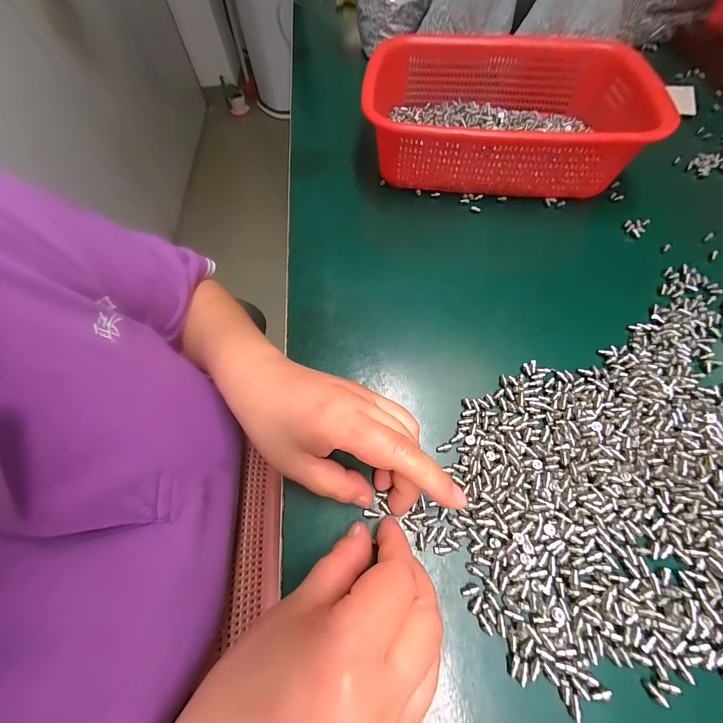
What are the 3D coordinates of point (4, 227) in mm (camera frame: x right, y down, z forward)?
(-180, -68, 156)

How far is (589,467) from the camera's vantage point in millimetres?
201

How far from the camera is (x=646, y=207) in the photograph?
0.329 meters

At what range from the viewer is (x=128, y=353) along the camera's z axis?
203 mm

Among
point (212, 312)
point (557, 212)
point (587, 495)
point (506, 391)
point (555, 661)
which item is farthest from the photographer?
point (557, 212)

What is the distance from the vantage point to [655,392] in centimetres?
22.5

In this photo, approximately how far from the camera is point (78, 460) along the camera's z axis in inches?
6.26

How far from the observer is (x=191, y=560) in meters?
0.198

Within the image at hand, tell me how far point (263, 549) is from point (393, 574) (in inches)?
9.30

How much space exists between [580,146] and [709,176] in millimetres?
211

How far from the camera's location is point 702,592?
0.566 feet

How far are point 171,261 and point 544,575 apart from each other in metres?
0.348

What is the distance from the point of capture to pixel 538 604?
0.171 metres

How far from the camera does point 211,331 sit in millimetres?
246

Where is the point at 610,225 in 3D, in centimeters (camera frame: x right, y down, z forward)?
(25.9, -14.1, 32.2)

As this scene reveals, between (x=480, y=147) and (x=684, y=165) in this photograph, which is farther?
(x=684, y=165)

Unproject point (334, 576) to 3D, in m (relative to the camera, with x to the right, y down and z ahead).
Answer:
(-0.014, 0.111, 0.159)

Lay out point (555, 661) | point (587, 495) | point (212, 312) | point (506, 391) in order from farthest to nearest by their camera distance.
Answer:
point (212, 312) → point (506, 391) → point (587, 495) → point (555, 661)

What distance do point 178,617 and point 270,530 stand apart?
15.8 centimetres

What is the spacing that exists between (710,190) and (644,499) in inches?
14.60

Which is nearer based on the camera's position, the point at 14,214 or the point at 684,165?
the point at 14,214

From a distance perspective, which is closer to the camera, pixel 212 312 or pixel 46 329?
pixel 46 329

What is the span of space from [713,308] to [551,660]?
29.9 centimetres
